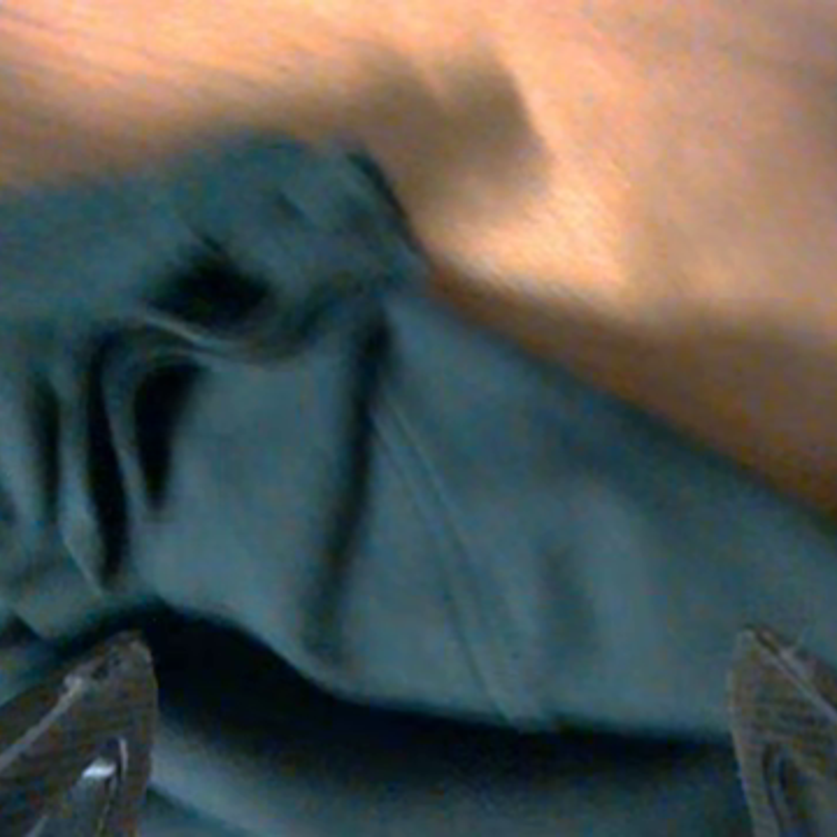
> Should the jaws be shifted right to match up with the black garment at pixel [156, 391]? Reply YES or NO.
NO
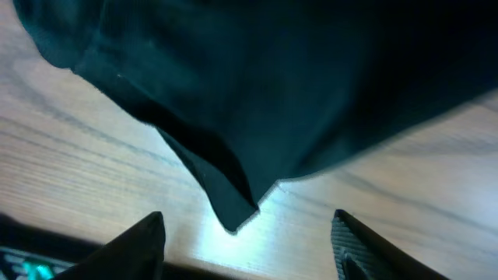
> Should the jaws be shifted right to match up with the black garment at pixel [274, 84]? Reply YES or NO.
YES
